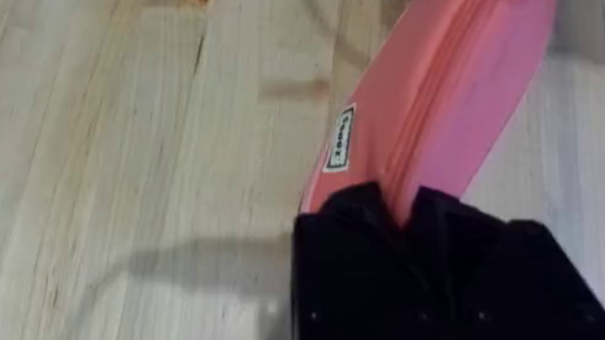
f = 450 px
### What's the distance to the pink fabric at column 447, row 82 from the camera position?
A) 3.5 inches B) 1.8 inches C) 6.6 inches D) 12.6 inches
C)

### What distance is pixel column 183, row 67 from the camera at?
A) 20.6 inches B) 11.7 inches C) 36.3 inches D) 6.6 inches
B)

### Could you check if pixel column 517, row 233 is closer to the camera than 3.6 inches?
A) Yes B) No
B)

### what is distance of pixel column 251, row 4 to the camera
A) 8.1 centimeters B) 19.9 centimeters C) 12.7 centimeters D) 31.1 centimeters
D)

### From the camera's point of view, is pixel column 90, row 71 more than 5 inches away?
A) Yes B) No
A)

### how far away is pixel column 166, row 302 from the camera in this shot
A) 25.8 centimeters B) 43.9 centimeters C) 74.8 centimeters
A)

